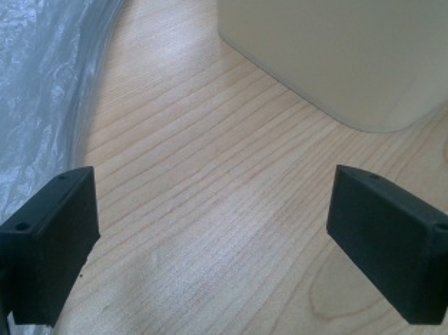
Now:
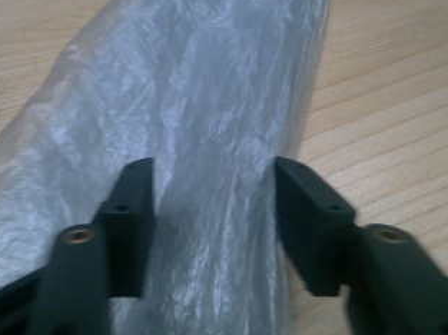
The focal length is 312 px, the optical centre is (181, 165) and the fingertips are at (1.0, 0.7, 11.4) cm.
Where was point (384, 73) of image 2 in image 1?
[150, 107]
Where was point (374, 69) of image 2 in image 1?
[142, 105]
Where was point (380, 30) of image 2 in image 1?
[154, 69]
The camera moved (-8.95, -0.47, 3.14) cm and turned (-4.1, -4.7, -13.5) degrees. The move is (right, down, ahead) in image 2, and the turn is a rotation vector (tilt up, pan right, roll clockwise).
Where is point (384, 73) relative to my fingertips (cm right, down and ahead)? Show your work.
In image 1: (150, 107)
Lens distortion: small
Without the rotation = (150, 107) rotated by (4.1, 4.7, 13.5) degrees = (192, 81)
Parallax in x = 192 - 384 = -192 px
Pixels from centre = 192 - 181 = 11 px
Depth = (focal length * move right - pixels from centre * move ahead) / parallax = (312 * (-8.95) - 11 * 3.14) / (-192) = (-2792.4 - 34.54) / (-192) = -2826.94 / (-192) = 14.7 cm
Right of the camera ≈ 9.7 cm
Down from the camera ≈ -4.4 cm
Offset = (right, down, depth) - fingertips = (9.7, -4.4, 14.7) - (1.0, 0.7, 11.4) = (8.7, -5.1, 3.3) cm
Would the fingertips close on that exact spot? no
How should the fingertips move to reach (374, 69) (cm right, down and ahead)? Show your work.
In image 1: (142, 105)
Lens distortion: small
Without the rotation = (142, 105) rotated by (4.1, 4.7, 13.5) degrees = (185, 77)
Parallax in x = 185 - 374 = -189 px
Pixels from centre = 185 - 181 = 4 px
Depth = (focal length * move right - pixels from centre * move ahead) / parallax = (312 * (-8.95) - 4 * 3.14) / (-189) = (-2792.4 - 12.56) / (-189) = -2804.96 / (-189) = 14.8 cm
Right of the camera ≈ 9.3 cm
Down from the camera ≈ -4.6 cm
Offset = (right, down, depth) - fingertips = (9.3, -4.6, 14.8) - (1.0, 0.7, 11.4) = (8.3, -5.3, 3.4) cm
Would the fingertips close on that exact spot? no
